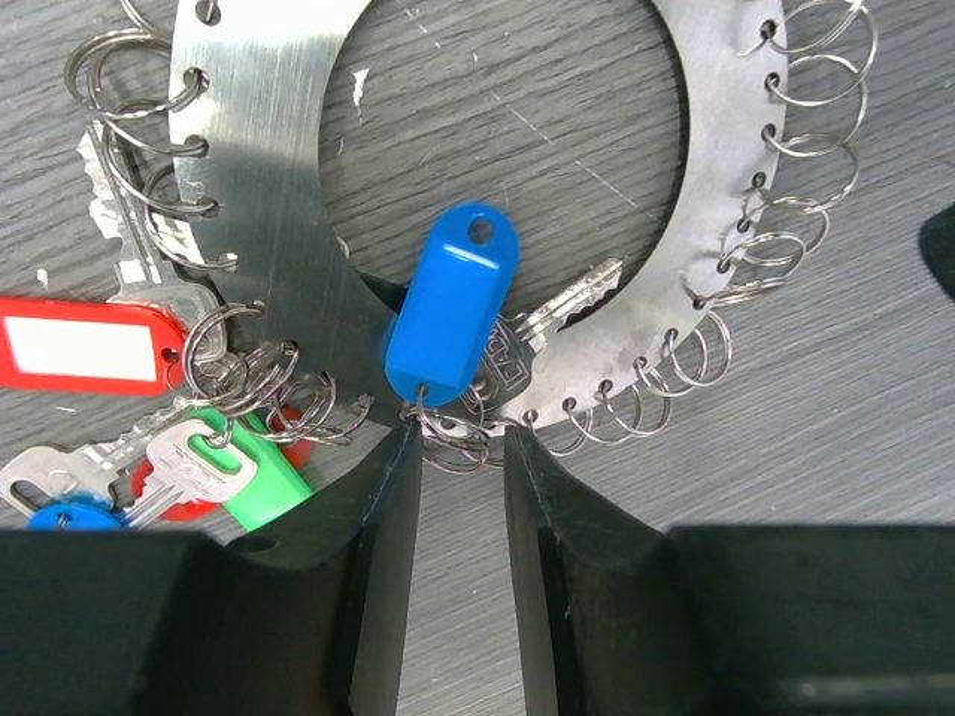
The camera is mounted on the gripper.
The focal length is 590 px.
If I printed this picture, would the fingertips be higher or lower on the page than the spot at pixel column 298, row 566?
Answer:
Higher.
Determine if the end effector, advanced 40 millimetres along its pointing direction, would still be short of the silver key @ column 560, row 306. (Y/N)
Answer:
N.
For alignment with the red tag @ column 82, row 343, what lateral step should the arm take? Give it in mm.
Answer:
84 millimetres to the left.
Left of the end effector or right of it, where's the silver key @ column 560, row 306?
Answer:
Right.
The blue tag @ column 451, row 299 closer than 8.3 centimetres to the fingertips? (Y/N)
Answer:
Y.
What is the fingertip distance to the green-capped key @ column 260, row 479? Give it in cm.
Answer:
5.5 centimetres.
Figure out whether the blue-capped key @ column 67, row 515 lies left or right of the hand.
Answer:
Left.
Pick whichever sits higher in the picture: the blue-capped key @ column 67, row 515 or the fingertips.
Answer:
The fingertips.
